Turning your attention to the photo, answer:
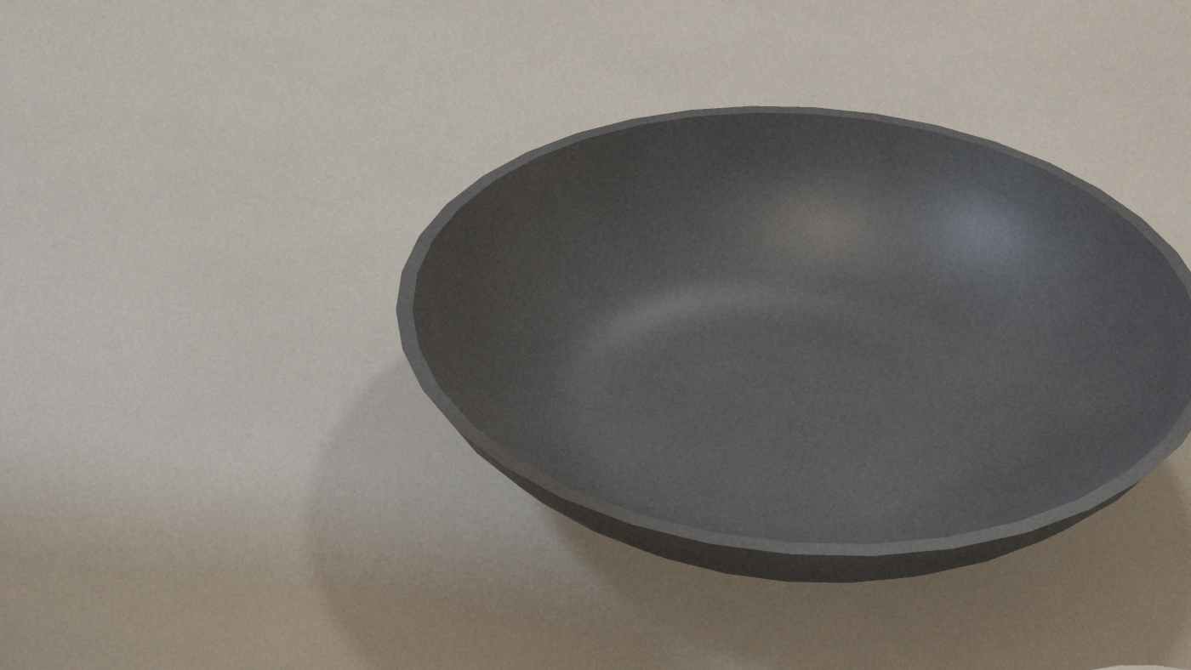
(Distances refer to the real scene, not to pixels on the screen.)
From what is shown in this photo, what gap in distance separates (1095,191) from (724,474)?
0.10 meters

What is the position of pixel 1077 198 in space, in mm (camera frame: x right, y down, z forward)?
(97, -27, 478)

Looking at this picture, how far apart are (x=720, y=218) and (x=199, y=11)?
17.9 cm

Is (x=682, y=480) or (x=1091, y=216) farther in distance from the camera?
(x=1091, y=216)

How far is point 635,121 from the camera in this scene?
498 mm

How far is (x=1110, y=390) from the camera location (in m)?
0.45

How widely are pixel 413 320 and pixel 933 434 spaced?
0.10 meters

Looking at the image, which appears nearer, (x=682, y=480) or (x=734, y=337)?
(x=682, y=480)

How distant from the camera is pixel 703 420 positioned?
1.499 feet

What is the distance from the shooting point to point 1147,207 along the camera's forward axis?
53.4 cm

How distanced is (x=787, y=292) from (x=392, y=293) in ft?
0.27

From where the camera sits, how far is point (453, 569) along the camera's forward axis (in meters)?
0.42

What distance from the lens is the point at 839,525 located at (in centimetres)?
43.0

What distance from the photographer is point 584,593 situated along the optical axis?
0.42m

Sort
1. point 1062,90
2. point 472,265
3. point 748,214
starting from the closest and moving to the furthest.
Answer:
point 472,265 < point 748,214 < point 1062,90

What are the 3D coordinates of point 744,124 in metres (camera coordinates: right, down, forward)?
(0.032, -0.045, 0.502)

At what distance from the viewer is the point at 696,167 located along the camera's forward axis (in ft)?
1.64
